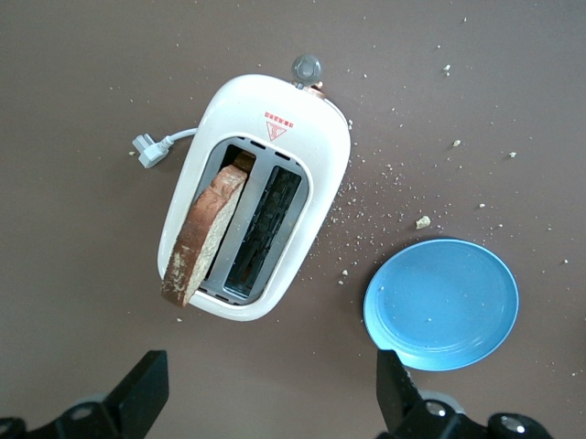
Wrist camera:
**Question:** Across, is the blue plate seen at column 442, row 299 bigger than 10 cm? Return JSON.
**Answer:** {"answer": true}

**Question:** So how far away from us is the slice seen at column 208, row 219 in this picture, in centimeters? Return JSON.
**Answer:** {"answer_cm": 24.0}

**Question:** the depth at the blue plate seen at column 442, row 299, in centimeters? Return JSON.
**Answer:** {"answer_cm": 48.1}

